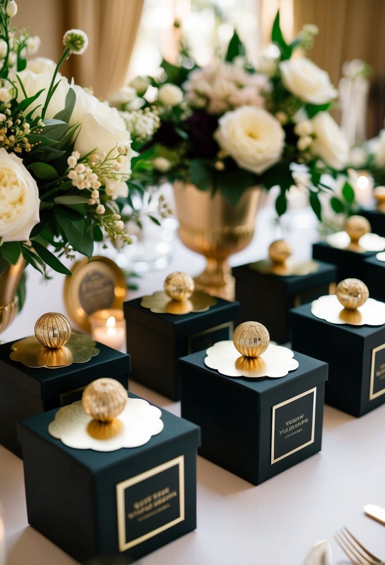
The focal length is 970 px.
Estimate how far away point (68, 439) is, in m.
0.720
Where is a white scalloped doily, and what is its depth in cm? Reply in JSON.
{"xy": [125, 424], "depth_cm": 73.9}
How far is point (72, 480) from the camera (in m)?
0.709
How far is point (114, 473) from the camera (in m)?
0.695
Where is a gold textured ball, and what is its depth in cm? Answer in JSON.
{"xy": [104, 399], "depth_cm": 72.0}
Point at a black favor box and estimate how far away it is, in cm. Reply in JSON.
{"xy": [255, 416], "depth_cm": 80.1}
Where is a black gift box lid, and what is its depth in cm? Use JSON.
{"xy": [122, 454], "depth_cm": 70.3}
